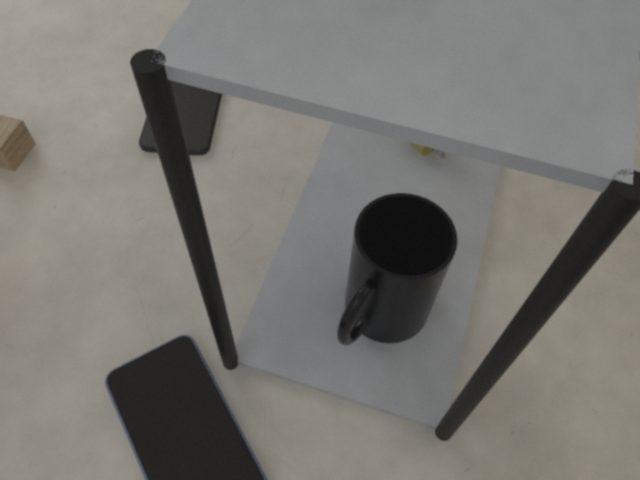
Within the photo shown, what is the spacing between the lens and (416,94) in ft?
0.729

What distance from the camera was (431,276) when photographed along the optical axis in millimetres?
410

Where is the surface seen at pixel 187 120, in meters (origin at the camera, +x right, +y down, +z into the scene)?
(-0.141, -0.127, 0.631)

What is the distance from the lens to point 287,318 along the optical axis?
512 millimetres

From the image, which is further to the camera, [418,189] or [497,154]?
[418,189]

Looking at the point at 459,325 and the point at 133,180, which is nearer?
the point at 459,325

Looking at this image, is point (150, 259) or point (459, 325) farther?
point (150, 259)

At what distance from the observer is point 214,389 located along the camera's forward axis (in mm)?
476

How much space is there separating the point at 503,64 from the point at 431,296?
24.1cm

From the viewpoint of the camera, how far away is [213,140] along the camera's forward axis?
0.628 meters

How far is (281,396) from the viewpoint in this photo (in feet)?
1.583

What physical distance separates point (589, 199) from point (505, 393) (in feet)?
0.765

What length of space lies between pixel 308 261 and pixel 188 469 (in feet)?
0.661

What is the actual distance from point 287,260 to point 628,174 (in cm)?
36.7

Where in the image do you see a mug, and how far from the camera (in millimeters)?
(400, 249), 507 millimeters

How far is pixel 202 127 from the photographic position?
0.626 m

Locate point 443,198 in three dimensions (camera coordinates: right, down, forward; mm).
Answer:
(122, -41, 586)

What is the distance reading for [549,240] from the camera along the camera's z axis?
57.1 cm
